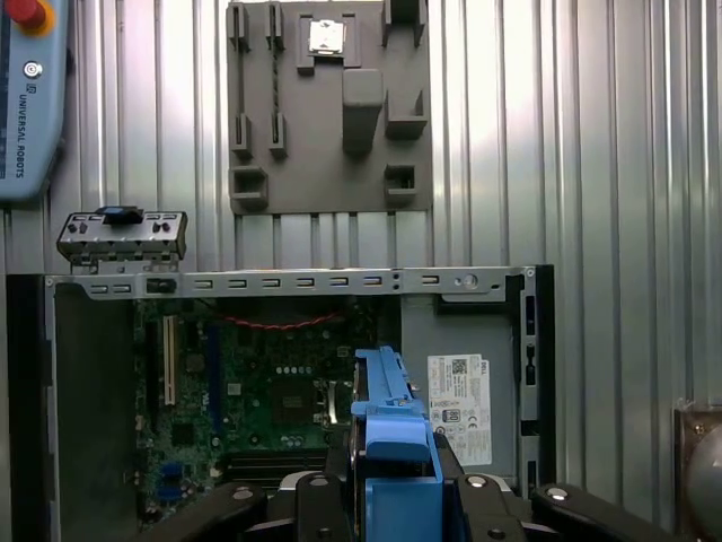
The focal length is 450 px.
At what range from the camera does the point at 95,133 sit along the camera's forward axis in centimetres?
45.5

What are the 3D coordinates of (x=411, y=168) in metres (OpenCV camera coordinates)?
(0.048, -0.103, 0.424)

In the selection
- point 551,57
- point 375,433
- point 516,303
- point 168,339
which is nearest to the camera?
point 375,433

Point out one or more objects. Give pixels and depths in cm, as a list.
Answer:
- grey power-supply box (452, 333): 30.7 cm
- grey fixture plate (326, 106): 45.3 cm
- green motherboard (271, 395): 44.4 cm
- blue rail (395, 439): 11.9 cm

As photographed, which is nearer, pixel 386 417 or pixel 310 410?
pixel 386 417

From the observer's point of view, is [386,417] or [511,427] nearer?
[386,417]

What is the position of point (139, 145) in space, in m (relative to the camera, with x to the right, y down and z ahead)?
(-0.229, -0.136, 0.457)

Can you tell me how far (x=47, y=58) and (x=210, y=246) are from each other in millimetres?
232

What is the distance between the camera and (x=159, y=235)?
1.072 feet

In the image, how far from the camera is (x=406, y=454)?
11.9 cm

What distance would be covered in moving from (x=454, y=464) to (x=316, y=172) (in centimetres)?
37.2

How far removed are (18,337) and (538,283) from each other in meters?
0.34

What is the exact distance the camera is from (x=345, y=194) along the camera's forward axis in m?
0.46

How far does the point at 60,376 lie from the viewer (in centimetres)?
30.0

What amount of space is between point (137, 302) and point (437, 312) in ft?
1.00

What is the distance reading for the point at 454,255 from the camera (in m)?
0.46

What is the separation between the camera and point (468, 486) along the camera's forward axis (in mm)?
106

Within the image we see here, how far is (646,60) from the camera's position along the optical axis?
18.48 inches
